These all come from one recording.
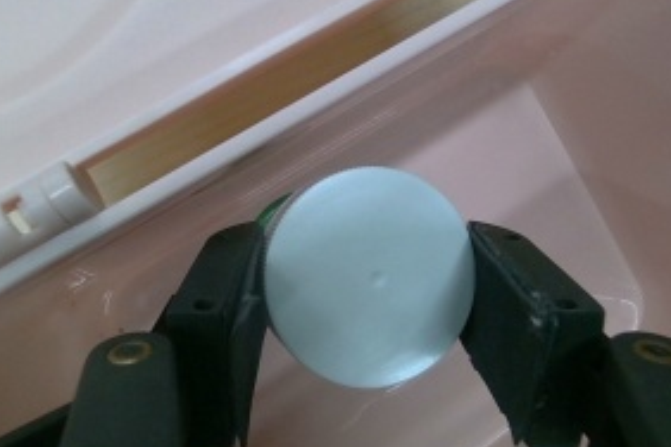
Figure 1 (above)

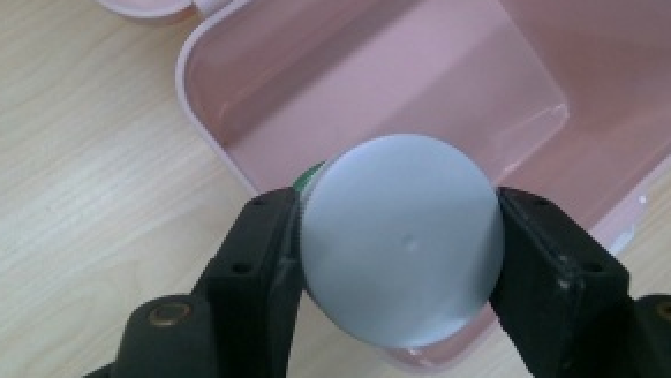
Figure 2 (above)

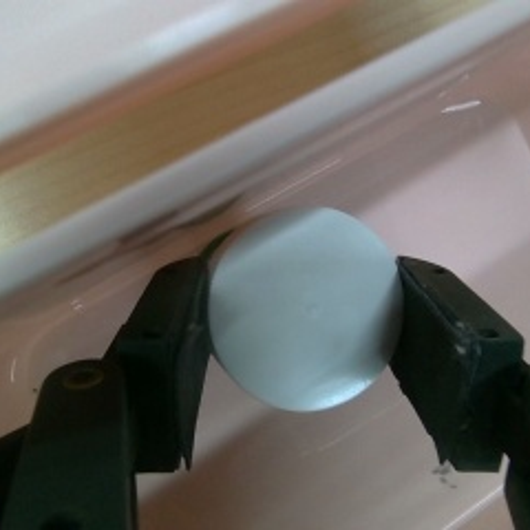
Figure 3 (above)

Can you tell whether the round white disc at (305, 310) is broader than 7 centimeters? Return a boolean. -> false
